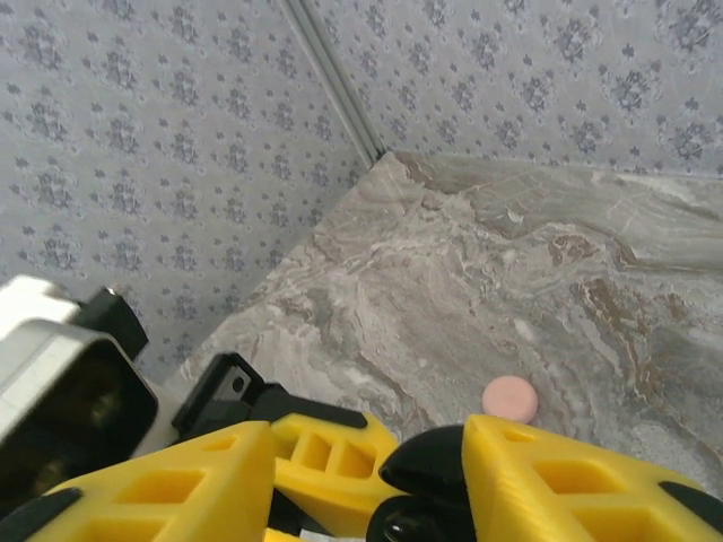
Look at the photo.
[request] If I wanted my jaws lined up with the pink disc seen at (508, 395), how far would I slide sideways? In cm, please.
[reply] Something like 13.4 centimeters right.
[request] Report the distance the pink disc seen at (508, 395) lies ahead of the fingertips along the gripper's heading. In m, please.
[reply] Estimated 0.247 meters.
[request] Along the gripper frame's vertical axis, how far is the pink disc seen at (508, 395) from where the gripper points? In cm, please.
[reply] It's 20.4 centimeters down.
